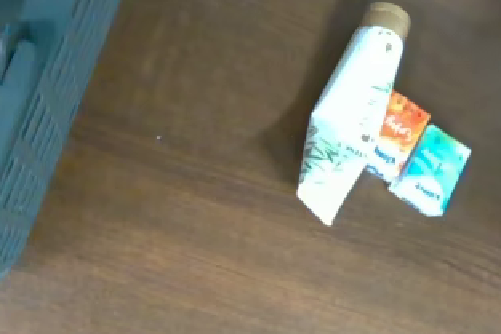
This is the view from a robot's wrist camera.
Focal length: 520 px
the green packet @ <424, 184> physical width: 5.2 cm.
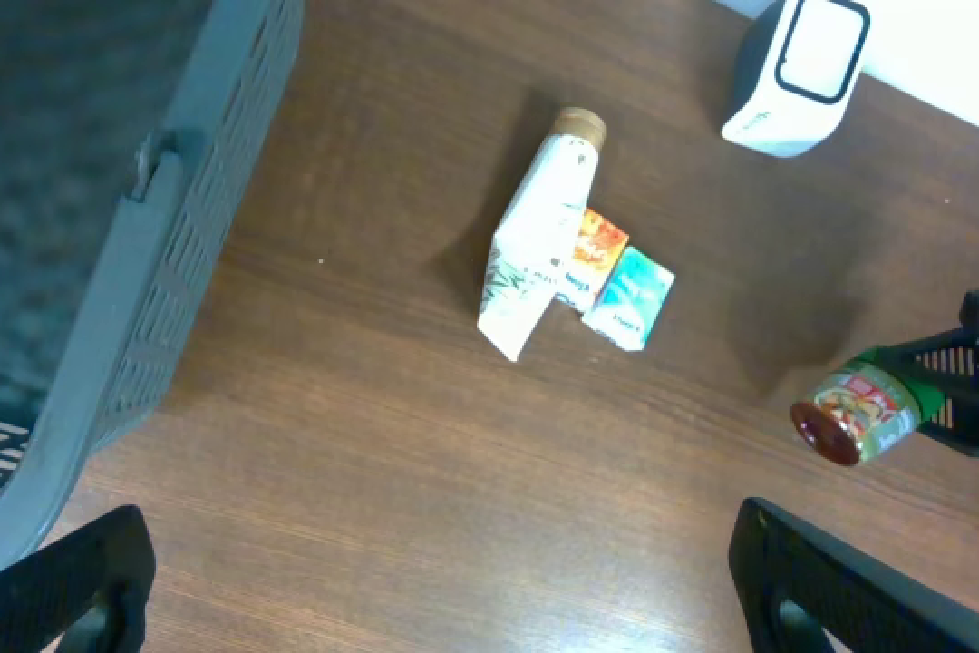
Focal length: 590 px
the green-lidded jar physical width: 8.0 cm.
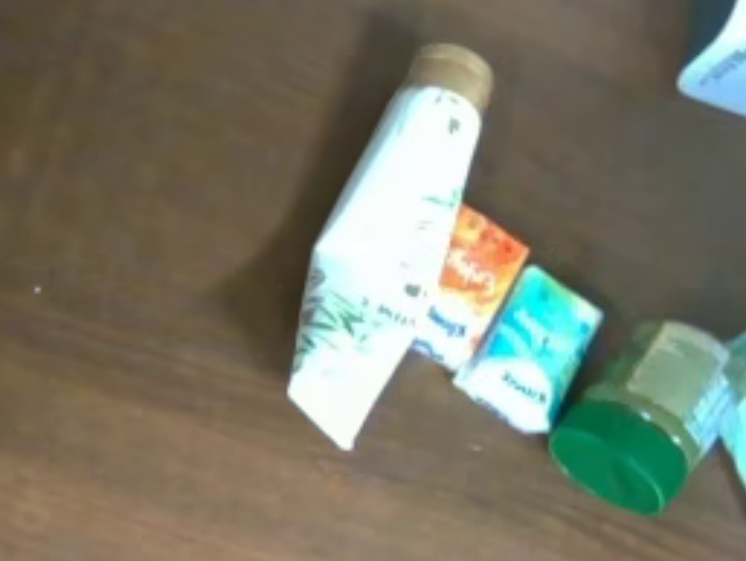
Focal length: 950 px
the jar physical width: 6.2 cm.
